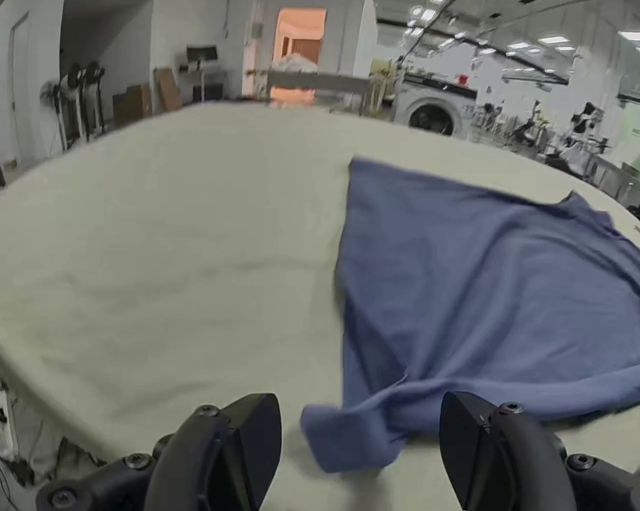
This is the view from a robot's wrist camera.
Measured in 3D, the distance from the spot at pixel 245,378 to the spot at pixel 577,163 is 5872 mm.
The camera sees the spot at pixel 245,378 at a depth of 166 mm.
A string stretched from the spot at pixel 460,259 to the spot at pixel 353,28 would measure 7253 mm.
From where the picture was taken, the spot at pixel 421,509 is about 106 mm away.
